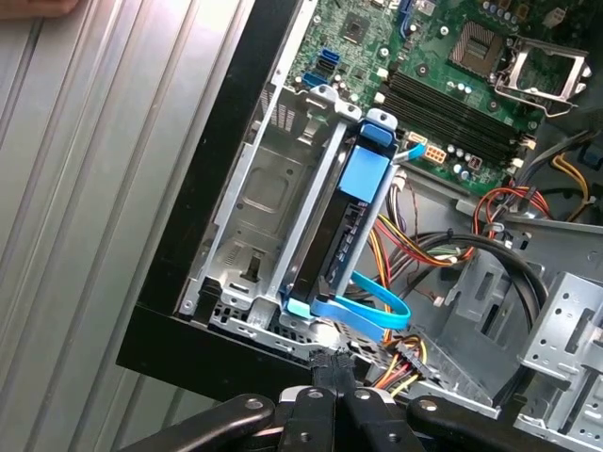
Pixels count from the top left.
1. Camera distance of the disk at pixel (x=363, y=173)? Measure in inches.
8.1 in
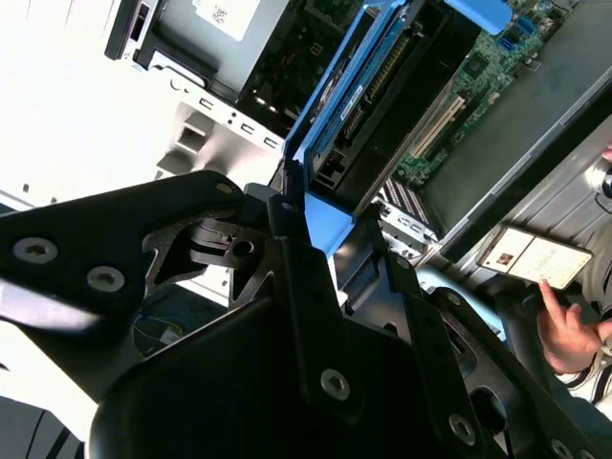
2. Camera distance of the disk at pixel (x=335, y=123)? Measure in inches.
5.6 in
